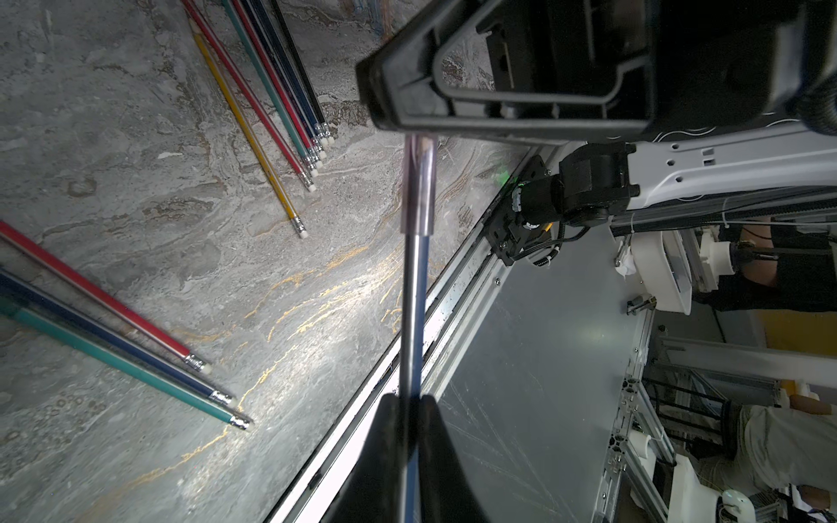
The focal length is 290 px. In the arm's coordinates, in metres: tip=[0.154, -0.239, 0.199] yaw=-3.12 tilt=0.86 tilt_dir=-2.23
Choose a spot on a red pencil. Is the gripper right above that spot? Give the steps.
Red pencil: pixel (181, 351)
Going straight down, the gripper lands at: (280, 342)
Gap right in the image ≈ -0.065 m
Gap up in the image ≈ -0.001 m
Image right, in the arm's axes = (cos(yaw), sin(yaw)) = (cos(-3.12), sin(-3.12)) = (-1.000, -0.022)
Image up, in the arm's axes = (-sin(yaw), cos(yaw)) = (0.022, -1.000)
Move = gap right · image right + gap up · image up = -0.065 · (-1.000, -0.022) + (-0.001) · (0.022, -1.000) = (0.065, 0.002) m
Target = tip + move = (0.154, -0.239) + (0.065, 0.002) = (0.219, -0.237) m
Distance to move = √(0.065² + 0.002²) = 0.065 m
Lined up (within 0.02 m)? 0.065 ≥ 0.02, so no
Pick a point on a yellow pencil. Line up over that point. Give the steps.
Yellow pencil: pixel (196, 29)
Going straight down, the gripper lands at: (280, 342)
Gap right in the image ≈ -0.079 m
Gap up in the image ≈ 0.232 m
Image right, in the arm's axes = (cos(yaw), sin(yaw)) = (cos(-3.12), sin(-3.12)) = (-1.000, -0.022)
Image up, in the arm's axes = (-sin(yaw), cos(yaw)) = (0.022, -1.000)
Move = gap right · image right + gap up · image up = -0.079 · (-1.000, -0.022) + 0.232 · (0.022, -1.000) = (0.084, -0.230) m
Target = tip + move = (0.154, -0.239) + (0.084, -0.230) = (0.238, -0.469) m
Distance to move = √(0.084² + (-0.230)²) = 0.245 m
Lined up to begin with (within 0.02 m)? 0.245 ≥ 0.02, so no
